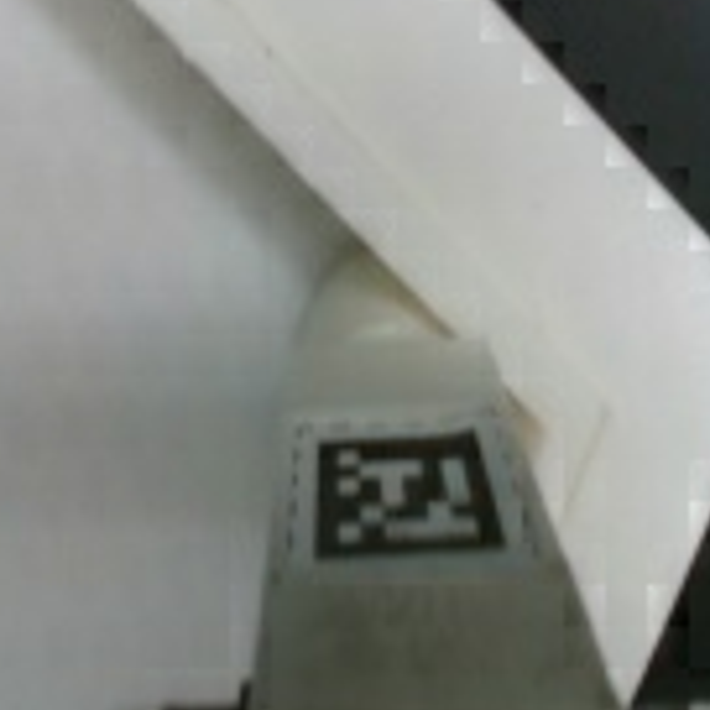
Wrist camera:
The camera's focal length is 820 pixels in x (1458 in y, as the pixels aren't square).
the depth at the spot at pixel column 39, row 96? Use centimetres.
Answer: 15.1 centimetres.
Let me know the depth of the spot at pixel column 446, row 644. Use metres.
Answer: 0.071 metres.
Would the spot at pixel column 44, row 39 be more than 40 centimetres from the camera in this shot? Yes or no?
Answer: No.
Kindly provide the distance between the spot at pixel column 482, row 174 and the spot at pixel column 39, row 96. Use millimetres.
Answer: 82 millimetres.
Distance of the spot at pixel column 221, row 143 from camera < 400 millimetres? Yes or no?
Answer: Yes.
